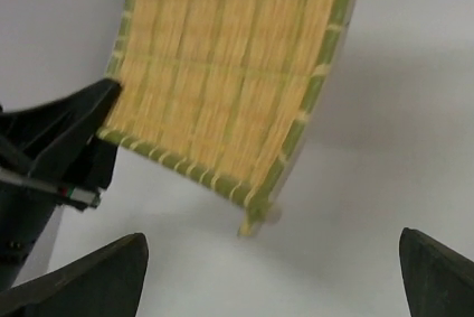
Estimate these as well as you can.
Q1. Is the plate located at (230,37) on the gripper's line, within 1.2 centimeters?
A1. No

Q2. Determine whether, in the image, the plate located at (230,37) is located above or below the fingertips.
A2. Above

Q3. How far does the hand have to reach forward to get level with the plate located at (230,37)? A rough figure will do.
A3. 13 centimeters

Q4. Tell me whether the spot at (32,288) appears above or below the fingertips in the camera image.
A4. Below

